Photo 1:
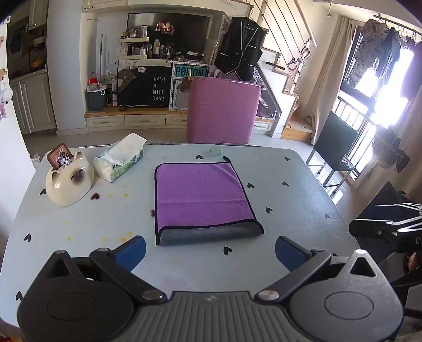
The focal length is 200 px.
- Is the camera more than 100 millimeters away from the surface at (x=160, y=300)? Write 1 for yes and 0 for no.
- 0
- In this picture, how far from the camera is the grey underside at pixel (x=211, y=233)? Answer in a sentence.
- From the lens, the grey underside at pixel (x=211, y=233) is about 507 millimeters away.
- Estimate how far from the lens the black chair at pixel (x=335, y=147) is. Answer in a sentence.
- The depth at the black chair at pixel (x=335, y=147) is 1568 millimeters.
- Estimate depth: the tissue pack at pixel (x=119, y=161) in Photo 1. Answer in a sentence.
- In camera coordinates, the tissue pack at pixel (x=119, y=161) in Photo 1 has a depth of 576 millimeters.
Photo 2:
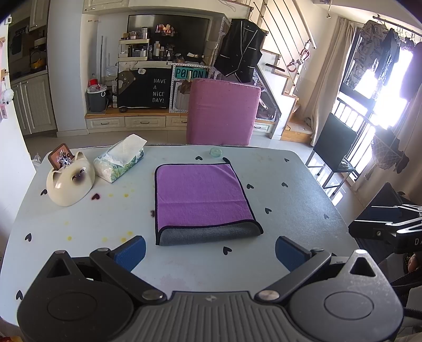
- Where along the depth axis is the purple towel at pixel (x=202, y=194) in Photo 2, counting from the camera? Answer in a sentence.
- Judging by eye, the purple towel at pixel (x=202, y=194) in Photo 2 is 620 millimeters from the camera.
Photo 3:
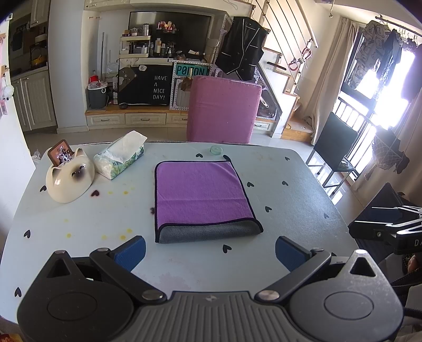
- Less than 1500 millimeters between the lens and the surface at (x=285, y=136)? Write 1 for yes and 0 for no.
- 0
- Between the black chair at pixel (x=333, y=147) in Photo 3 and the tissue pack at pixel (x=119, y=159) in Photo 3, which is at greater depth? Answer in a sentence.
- Of the two, the black chair at pixel (x=333, y=147) in Photo 3 and the tissue pack at pixel (x=119, y=159) in Photo 3, the farther is the black chair.
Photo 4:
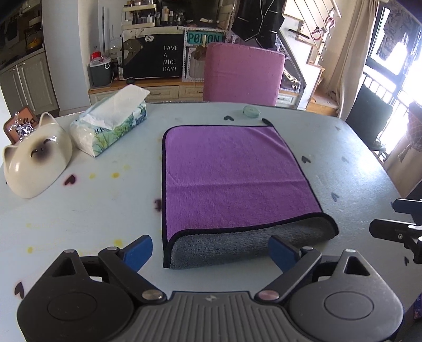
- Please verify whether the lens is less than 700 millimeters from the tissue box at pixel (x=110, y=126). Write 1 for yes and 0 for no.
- 1
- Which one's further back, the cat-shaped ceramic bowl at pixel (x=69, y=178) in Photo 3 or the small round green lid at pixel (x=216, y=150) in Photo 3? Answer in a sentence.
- Between the cat-shaped ceramic bowl at pixel (x=69, y=178) in Photo 3 and the small round green lid at pixel (x=216, y=150) in Photo 3, the more distant from the lens is the small round green lid.
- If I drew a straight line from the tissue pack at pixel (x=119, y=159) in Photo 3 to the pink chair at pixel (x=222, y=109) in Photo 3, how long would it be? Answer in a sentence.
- From the tissue pack at pixel (x=119, y=159) in Photo 3 to the pink chair at pixel (x=222, y=109) in Photo 3 it is 1608 millimeters.
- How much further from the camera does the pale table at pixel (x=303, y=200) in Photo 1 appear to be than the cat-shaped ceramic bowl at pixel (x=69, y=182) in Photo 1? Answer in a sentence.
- Subtracting the depth of the cat-shaped ceramic bowl at pixel (x=69, y=182) in Photo 1 from that of the pale table at pixel (x=303, y=200) in Photo 1 gives 241 millimeters.
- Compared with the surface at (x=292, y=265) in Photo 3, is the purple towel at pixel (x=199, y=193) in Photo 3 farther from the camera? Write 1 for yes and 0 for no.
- 1
